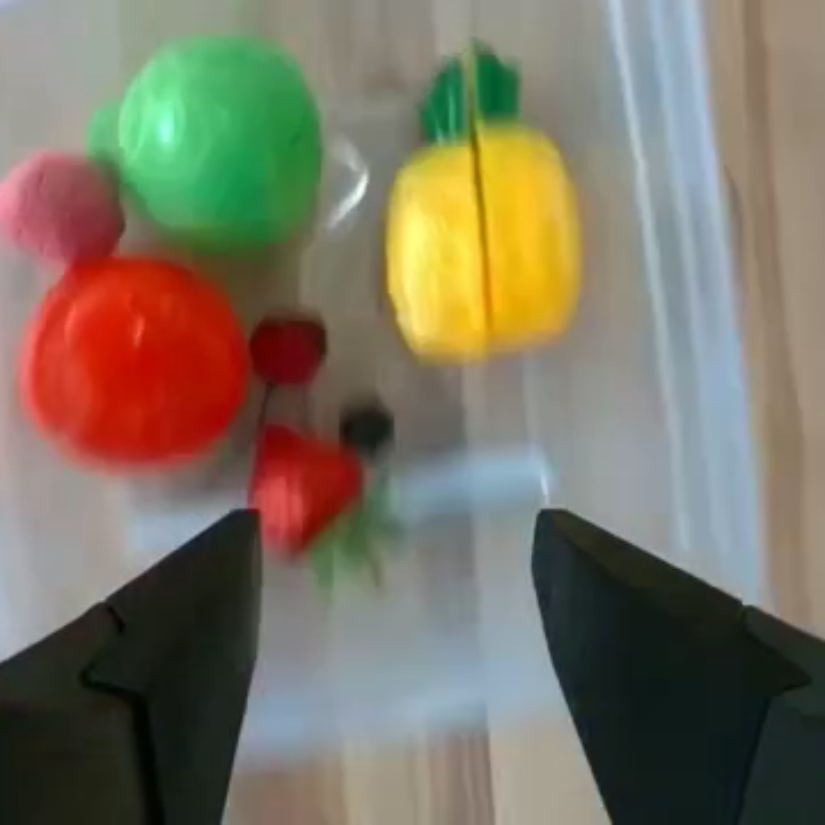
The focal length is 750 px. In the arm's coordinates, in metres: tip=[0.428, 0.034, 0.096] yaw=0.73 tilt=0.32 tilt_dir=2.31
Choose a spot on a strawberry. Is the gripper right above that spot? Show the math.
Strawberry: at (299, 486)
Where the gripper would land: (382, 472)
Error right in the picture ≈ -0.023 m
Error up in the picture ≈ -0.001 m
Picture right, in the arm's axes = (cos(yaw), sin(yaw)) = (cos(0.73), sin(0.73)) = (0.745, 0.667)
Picture up, in the arm's axes = (-sin(yaw), cos(yaw)) = (-0.667, 0.745)
Move = error right × picture right + error up × picture up = -0.023 × (0.745, 0.667) + (-0.001) × (-0.667, 0.745) = (-0.016, -0.016) m
Target = tip + move = (0.428, 0.034) + (-0.016, -0.016) = (0.412, 0.018) m
Length of the move = √((-0.016)² + (-0.016)²) = 0.023 m
Lined up (within 0.02 m)? 0.023 ≥ 0.02, so no
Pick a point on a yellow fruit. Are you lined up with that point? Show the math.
Yellow fruit: at (482, 230)
Where the gripper would land: (382, 472)
Error right in the picture ≈ 0.021 m
Error up in the picture ≈ 0.061 m
Picture right, in the arm's axes = (cos(yaw), sin(yaw)) = (cos(0.73), sin(0.73)) = (0.745, 0.667)
Picture up, in the arm's axes = (-sin(yaw), cos(yaw)) = (-0.667, 0.745)
Move = error right × picture right + error up × picture up = 0.021 × (0.745, 0.667) + 0.061 × (-0.667, 0.745) = (-0.025, 0.059) m
Target = tip + move = (0.428, 0.034) + (-0.025, 0.059) = (0.403, 0.093) m
Length of the move = √((-0.025)² + 0.059²) = 0.064 m
Lined up (within 0.02 m)? 0.064 ≥ 0.02, so no
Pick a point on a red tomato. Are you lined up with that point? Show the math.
Red tomato: at (136, 354)
Where the gripper would land: (382, 472)
Error right in the picture ≈ -0.058 m
Error up in the picture ≈ 0.033 m
Picture right, in the arm's axes = (cos(yaw), sin(yaw)) = (cos(0.73), sin(0.73)) = (0.745, 0.667)
Picture up, in the arm's axes = (-sin(yaw), cos(yaw)) = (-0.667, 0.745)
Move = error right × picture right + error up × picture up = -0.058 × (0.745, 0.667) + 0.033 × (-0.667, 0.745) = (-0.065, -0.014) m
Target = tip + move = (0.428, 0.034) + (-0.065, -0.014) = (0.363, 0.020) m
Length of the move = √((-0.065)² + (-0.014)²) = 0.066 m
Lined up (within 0.02 m)? 0.066 ≥ 0.02, so no
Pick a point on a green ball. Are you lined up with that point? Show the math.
Green ball: at (214, 138)
Where the gripper would land: (382, 472)
Error right in the picture ≈ -0.039 m
Error up in the picture ≈ 0.081 m
Picture right, in the arm's axes = (cos(yaw), sin(yaw)) = (cos(0.73), sin(0.73)) = (0.745, 0.667)
Picture up, in the arm's axes = (-sin(yaw), cos(yaw)) = (-0.667, 0.745)
Move = error right × picture right + error up × picture up = -0.039 × (0.745, 0.667) + 0.081 × (-0.667, 0.745) = (-0.083, 0.034) m
Target = tip + move = (0.428, 0.034) + (-0.083, 0.034) = (0.345, 0.068) m
Length of the move = √((-0.083)² + 0.034²) = 0.090 m
Lined up (within 0.02 m)? 0.090 ≥ 0.02, so no
